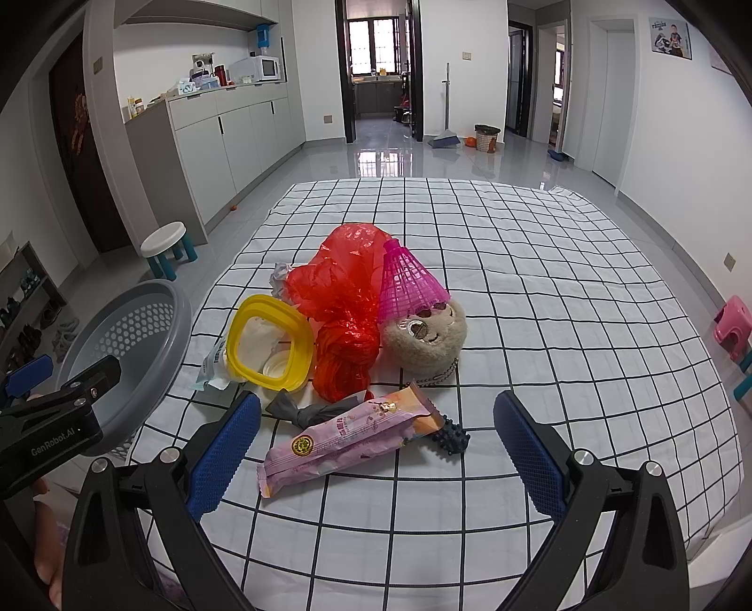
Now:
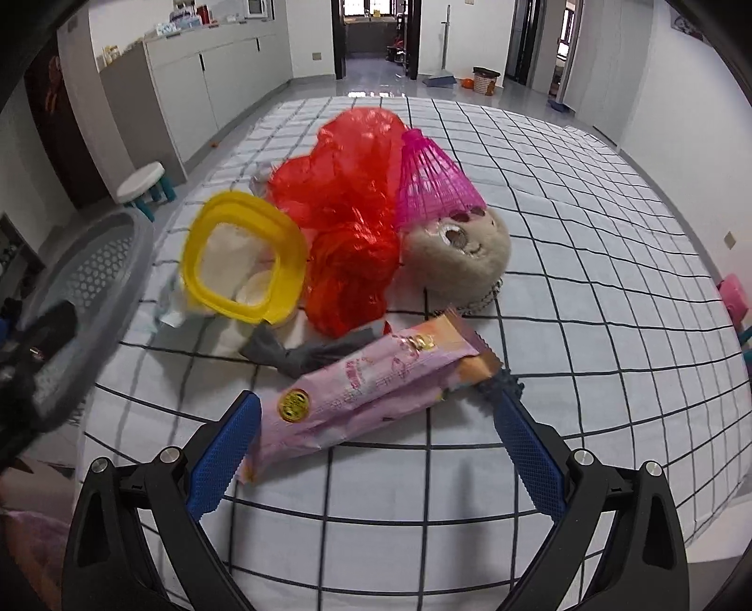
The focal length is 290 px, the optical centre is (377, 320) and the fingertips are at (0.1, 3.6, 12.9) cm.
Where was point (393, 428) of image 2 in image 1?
[370, 464]
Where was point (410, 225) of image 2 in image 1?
[386, 321]
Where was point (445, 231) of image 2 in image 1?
[411, 325]
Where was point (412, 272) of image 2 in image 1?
[389, 355]
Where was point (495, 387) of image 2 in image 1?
[446, 437]
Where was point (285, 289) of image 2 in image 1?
[299, 367]
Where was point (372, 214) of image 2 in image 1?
[359, 313]
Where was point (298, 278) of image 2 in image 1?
[307, 358]
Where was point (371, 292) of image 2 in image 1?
[357, 371]
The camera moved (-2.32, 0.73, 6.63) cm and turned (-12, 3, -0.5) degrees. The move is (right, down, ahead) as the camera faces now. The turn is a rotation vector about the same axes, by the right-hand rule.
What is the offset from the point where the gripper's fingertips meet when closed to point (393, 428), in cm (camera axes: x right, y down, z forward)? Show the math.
Same point in image 1: (370, 464)
Lens distortion: small
Corrected for the turn = (370, 464) rotated by (12, -3, 0.5) degrees = (355, 395)
Shift in x = 355 - 393 = -38 px
Pixels from centre = 355 - 377 = -22 px
Depth = (focal length × move right - pixels from centre × move ahead) / shift = (290 × (-2.32) - (-22) × 6.63) / (-38) = (-672.8 - (-145.86)) / (-38) = -526.94 / (-38) = 13.9 cm
Right of the camera ≈ 0.8 cm
Down from the camera ≈ 5.5 cm
From the fingertips = (right, down, depth) - fingertips = (0.8, 5.5, 13.9) - (0.1, 3.6, 12.9) = (0.7, 1.9, 1.0) cm
Between the fingers? no
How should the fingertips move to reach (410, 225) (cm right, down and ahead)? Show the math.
Same point in image 1: (386, 321)
Lens distortion: small
Corrected for the turn = (386, 321) rotated by (12, -3, 0.5) degrees = (371, 259)
Shift in x = 371 - 410 = -39 px
Pixels from centre = 371 - 377 = -6 px
Depth = (focal length × move right - pixels from centre × move ahead) / shift = (290 × (-2.32) - (-6) × 6.63) / (-39) = (-672.8 - (-39.78)) / (-39) = -633.02 / (-39) = 16.2 cm
Right of the camera ≈ 1.9 cm
Down from the camera ≈ -5.5 cm
From the fingertips = (right, down, depth) - fingertips = (1.9, -5.5, 16.2) - (0.1, 3.6, 12.9) = (1.8, -9.1, 3.3) cm
Between the fingers? no
